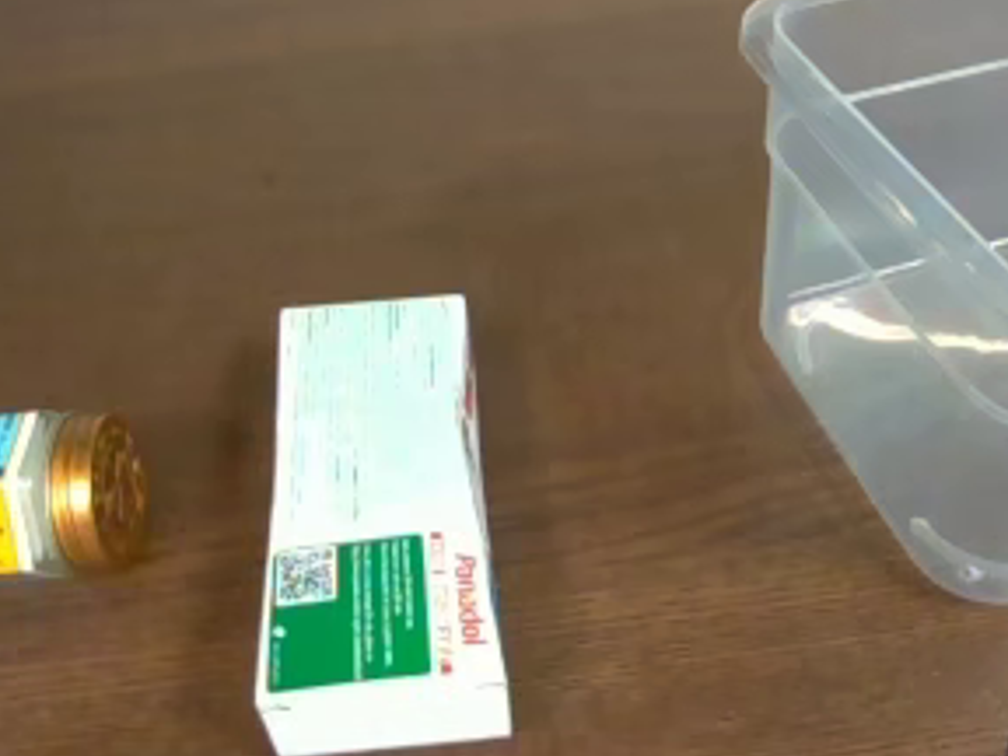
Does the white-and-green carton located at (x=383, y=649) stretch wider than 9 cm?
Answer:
No.
